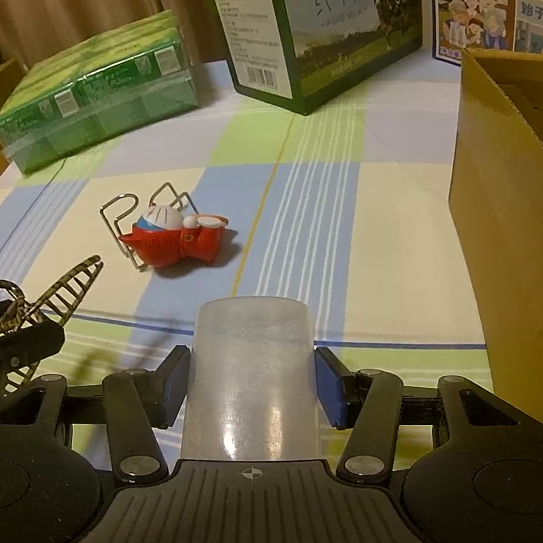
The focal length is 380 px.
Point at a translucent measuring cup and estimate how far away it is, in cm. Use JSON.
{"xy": [251, 393], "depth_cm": 11.6}
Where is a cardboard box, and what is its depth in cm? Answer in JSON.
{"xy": [316, 4], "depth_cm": 31.4}
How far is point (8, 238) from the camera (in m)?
0.374
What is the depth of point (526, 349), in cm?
13.6
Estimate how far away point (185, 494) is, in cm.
5.1
